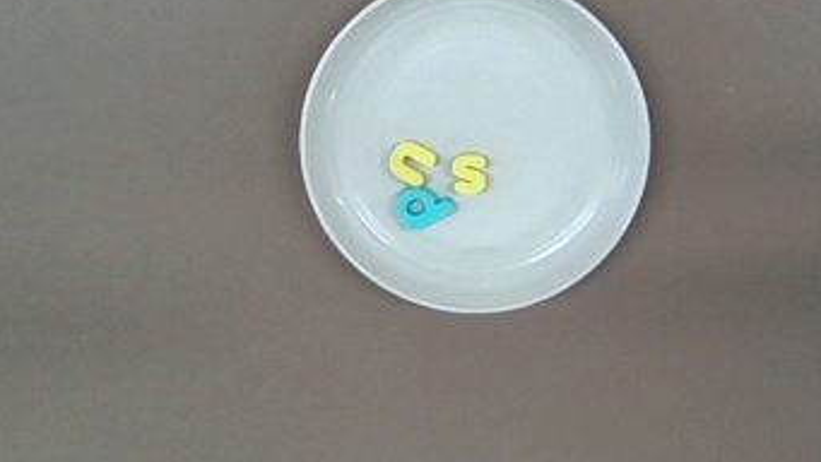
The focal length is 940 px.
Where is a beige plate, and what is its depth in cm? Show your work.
Pixel: (542, 80)
Edge pixels: (299, 143), (651, 143)
Size in pixels = 651 − 299 = 352 px
Real size ≈ 19.9 cm
Depth = focal length × real size / size in pixels = 940 × 19.9 / 352 = 53.1 cm
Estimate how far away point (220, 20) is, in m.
0.535
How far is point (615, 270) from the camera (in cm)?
56.9
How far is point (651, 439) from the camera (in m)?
0.596
